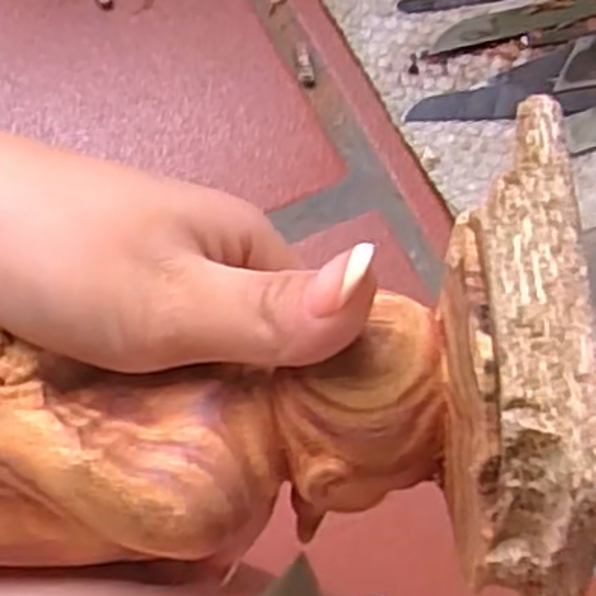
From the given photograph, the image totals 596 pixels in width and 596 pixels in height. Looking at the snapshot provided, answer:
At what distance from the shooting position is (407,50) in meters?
0.483

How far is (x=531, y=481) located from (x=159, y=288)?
8.3 cm

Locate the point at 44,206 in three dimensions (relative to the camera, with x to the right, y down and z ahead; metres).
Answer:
(-0.054, -0.020, 0.186)

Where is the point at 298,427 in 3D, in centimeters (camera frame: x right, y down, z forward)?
(0.0, 2.7, 18.8)

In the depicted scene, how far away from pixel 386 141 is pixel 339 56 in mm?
54

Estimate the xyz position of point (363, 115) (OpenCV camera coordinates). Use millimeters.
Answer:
(34, -94, 466)

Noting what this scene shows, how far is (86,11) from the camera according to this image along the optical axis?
46.5 centimetres

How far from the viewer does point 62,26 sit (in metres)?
0.459

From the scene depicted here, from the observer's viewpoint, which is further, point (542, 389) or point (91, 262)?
point (91, 262)

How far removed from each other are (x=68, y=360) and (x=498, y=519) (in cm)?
9.8

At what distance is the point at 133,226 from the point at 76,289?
0.018 metres

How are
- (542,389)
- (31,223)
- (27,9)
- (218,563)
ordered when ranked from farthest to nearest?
1. (27,9)
2. (218,563)
3. (31,223)
4. (542,389)

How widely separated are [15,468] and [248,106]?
308mm

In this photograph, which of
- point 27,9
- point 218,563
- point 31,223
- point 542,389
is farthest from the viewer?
point 27,9

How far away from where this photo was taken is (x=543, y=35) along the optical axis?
0.497 m

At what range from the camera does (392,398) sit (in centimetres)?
18.0

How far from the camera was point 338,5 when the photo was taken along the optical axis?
1.599ft

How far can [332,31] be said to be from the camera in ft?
1.584

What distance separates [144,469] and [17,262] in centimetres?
5.1

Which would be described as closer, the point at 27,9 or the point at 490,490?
the point at 490,490

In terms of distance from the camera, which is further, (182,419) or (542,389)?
(182,419)

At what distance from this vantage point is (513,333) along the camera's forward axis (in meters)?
0.168

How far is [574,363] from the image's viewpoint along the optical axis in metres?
0.164
